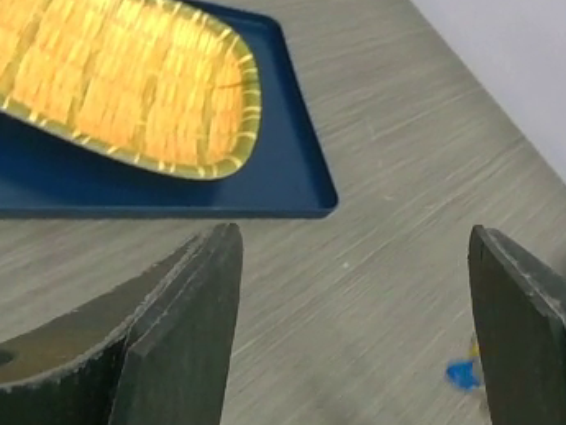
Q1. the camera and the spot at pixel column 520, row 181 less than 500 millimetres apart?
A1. No

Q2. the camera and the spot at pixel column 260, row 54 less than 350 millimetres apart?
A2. No

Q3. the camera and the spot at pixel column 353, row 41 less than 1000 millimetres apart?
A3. Yes

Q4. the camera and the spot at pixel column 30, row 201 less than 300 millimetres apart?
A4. No

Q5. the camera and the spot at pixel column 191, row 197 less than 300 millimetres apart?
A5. No

